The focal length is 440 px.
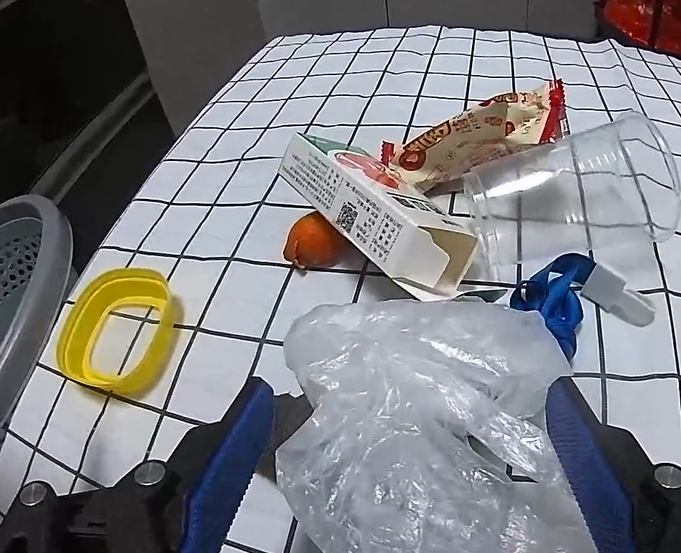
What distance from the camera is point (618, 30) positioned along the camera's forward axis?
0.645 metres

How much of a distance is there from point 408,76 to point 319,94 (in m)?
0.081

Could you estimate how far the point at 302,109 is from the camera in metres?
0.350

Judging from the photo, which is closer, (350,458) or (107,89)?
(350,458)

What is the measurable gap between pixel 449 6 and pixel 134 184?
0.832 metres

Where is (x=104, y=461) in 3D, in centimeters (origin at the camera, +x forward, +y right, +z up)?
(18.0, -11.9, -8.8)

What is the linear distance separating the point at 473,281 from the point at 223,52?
0.962m

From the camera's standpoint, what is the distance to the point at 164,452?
180mm

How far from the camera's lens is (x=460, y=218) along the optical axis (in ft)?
0.777

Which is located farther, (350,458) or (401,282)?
(401,282)

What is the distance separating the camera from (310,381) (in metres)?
0.119

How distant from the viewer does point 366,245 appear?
185 mm

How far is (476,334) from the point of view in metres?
0.122

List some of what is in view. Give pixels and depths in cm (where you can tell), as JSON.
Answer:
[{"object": "whole cup", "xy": [578, 194], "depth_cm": 17.3}, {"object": "carton", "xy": [378, 216], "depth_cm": 17.9}, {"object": "clear plastic bag", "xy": [428, 438]}]

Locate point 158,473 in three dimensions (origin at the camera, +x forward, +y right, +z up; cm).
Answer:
(7.5, -3.7, -3.8)

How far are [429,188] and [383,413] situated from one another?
0.557ft

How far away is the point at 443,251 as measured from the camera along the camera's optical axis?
0.555 feet

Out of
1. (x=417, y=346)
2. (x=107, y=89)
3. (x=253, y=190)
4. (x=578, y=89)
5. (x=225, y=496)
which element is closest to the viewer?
(x=225, y=496)
